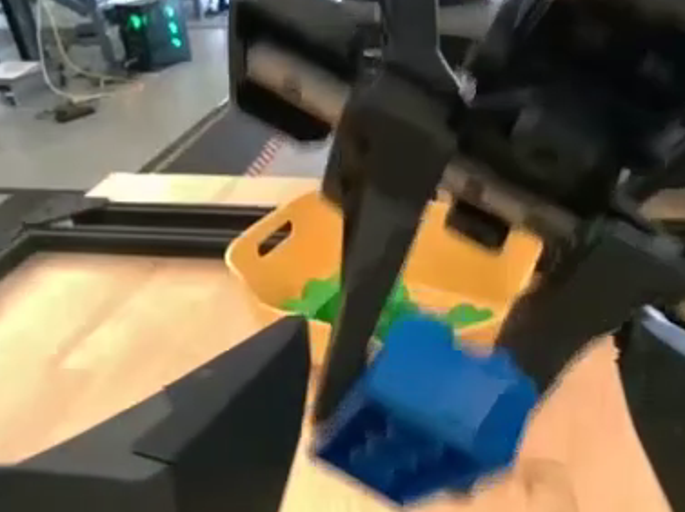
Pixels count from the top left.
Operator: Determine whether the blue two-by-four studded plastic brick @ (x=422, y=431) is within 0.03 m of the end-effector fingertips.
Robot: Yes
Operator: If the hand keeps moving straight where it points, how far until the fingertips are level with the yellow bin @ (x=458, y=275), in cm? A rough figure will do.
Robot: 35 cm
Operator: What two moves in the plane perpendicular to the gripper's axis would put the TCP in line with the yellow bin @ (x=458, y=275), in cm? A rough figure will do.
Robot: 3 cm to the right / 13 cm down
